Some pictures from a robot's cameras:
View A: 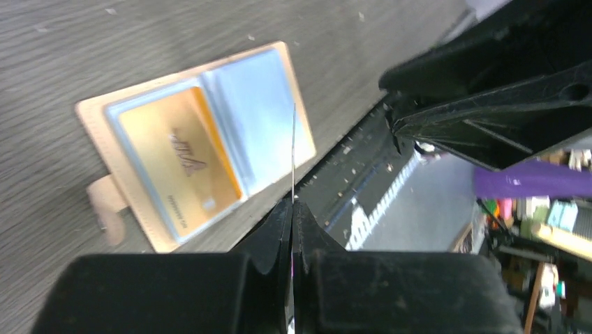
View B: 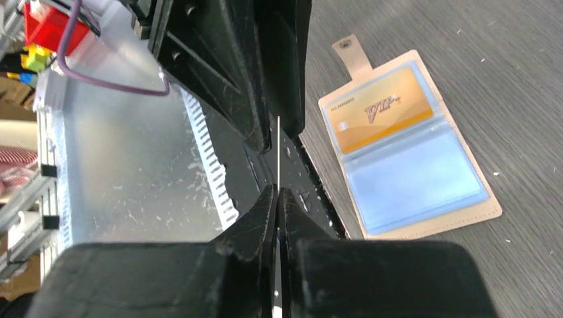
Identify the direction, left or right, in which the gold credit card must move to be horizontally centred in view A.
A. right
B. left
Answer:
A
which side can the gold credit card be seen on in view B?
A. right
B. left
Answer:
A
